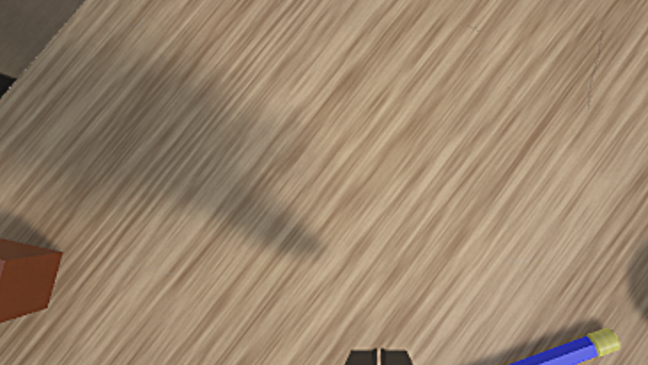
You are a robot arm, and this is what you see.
The gripper needs to line up with point <572, 213>; what side-to-side move does that take? No need to be exact.
It's 0.08 m right.
What's the along-axis gap between the gripper tips and point <572, 213>? No need to be exact.
Point <572, 213> is 0.05 m ahead.
Estimate the vertical offset, in the tool frame, from the end-effector axis to point <572, 213>. No need to be exact.
Just 0.03 m up.
